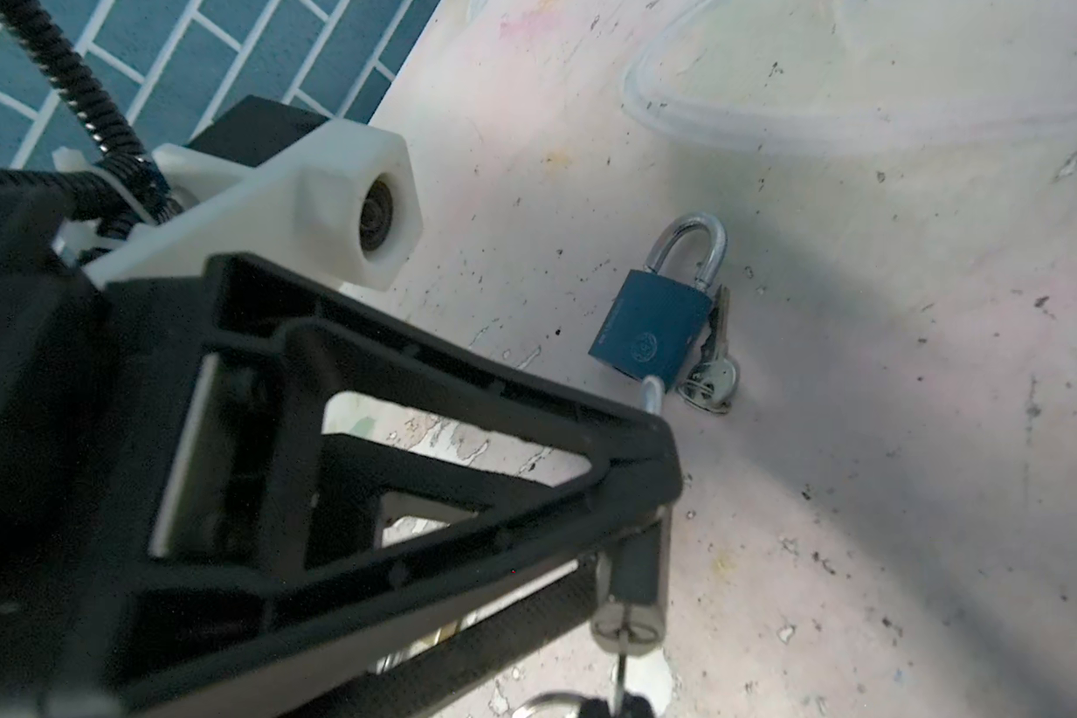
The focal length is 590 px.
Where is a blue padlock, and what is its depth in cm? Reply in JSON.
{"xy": [660, 310], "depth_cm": 20.5}
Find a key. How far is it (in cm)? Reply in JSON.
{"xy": [707, 386], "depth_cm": 19.7}
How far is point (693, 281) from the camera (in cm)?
21.9
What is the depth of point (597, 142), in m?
0.287
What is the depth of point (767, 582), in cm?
16.6
